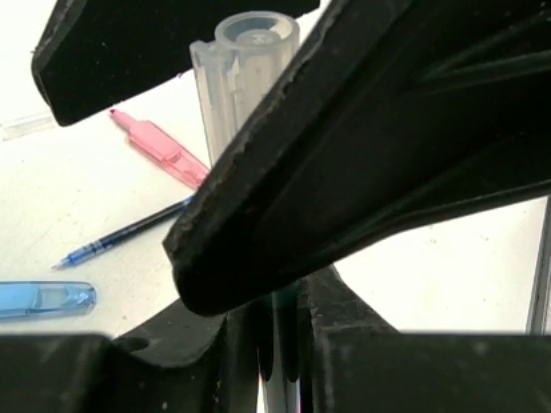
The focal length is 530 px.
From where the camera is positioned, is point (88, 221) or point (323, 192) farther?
point (88, 221)

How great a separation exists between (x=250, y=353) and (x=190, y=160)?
0.375 metres

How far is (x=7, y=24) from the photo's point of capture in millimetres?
533

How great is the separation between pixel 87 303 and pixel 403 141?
0.362 meters

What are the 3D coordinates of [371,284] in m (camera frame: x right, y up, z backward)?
(0.081, -0.065, -0.439)

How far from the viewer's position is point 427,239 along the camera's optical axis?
476 millimetres

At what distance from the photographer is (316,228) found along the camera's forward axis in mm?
66

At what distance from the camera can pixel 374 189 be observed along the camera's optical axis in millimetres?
67

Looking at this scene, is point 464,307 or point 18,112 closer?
point 464,307

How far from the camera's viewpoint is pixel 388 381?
0.033 meters

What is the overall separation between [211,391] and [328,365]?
0.115 feet

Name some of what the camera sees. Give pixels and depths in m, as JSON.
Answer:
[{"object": "thin blue pen", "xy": [126, 233], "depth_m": 0.421}, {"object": "blue highlighter", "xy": [12, 300], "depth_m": 0.367}]

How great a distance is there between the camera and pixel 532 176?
0.251 feet

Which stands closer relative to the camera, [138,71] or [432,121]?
[432,121]

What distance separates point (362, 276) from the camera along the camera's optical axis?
0.442 m

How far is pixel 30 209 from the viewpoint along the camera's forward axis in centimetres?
42.2

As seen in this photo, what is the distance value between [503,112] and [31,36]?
0.557 m

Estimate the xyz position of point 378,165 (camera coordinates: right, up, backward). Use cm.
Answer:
(1.3, 0.5, -6.4)
